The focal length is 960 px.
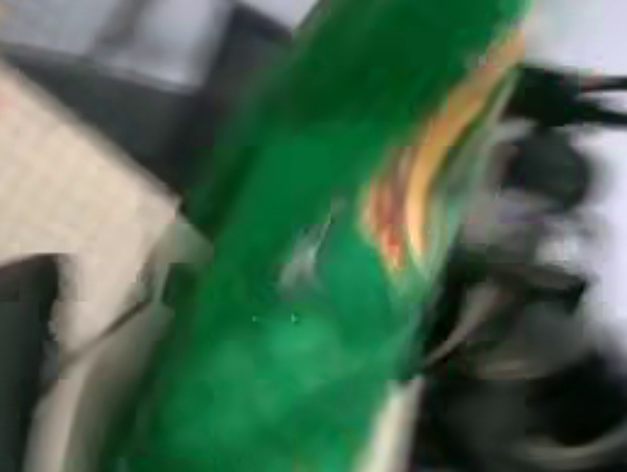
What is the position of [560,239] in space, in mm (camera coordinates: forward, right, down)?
(374, 96, 1)

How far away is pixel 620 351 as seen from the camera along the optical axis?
1.331 feet

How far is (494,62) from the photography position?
10.5 cm

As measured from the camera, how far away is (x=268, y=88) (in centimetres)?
10.9

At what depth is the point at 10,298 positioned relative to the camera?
89 mm

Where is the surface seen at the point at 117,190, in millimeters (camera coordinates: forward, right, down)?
(777, -159, -37)

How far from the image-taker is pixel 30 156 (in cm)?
71.3

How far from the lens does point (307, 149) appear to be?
0.340 feet

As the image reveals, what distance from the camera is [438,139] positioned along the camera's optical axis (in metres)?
0.105

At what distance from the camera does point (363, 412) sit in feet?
0.348

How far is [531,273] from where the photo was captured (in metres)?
0.372
